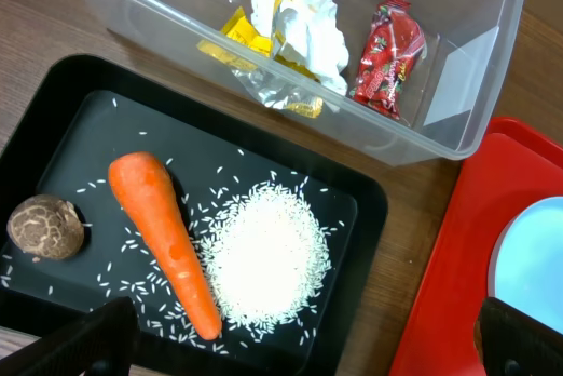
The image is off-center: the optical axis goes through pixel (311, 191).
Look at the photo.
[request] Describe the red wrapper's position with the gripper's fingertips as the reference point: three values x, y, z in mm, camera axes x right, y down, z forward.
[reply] (79, -169, 227)
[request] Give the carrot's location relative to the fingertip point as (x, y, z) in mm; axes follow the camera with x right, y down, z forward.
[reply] (-117, -40, 148)
